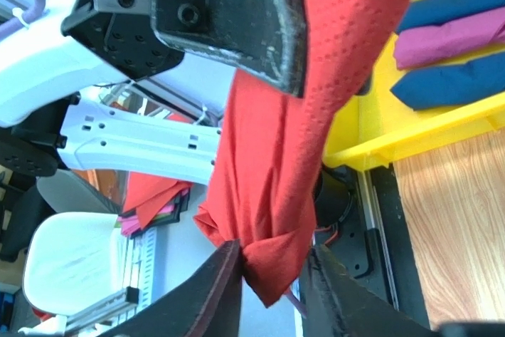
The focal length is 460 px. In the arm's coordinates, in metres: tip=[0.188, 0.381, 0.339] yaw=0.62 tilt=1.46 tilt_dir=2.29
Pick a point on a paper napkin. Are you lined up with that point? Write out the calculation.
Paper napkin: at (279, 244)
Spot straight below the gripper: (271, 252)
Gap right in the image: about 0.017 m
Gap up in the image: about -0.009 m
Image right, in the arm's axes = (cos(yaw), sin(yaw)) = (cos(0.62), sin(0.62)) = (0.814, 0.581)
Image up, in the arm's axes = (-sin(yaw), cos(yaw)) = (-0.581, 0.814)
Move = gap right * image right + gap up * image up = 0.017 * (0.814, 0.581) + (-0.009) * (-0.581, 0.814) = (0.019, 0.003) m
Target = tip + move = (0.188, 0.381) + (0.019, 0.003) = (0.207, 0.384) m
Length of the move = sqrt(0.019^2 + 0.003^2) = 0.019 m
Lined up (within 0.02 m)? 0.019 < 0.02, so yes
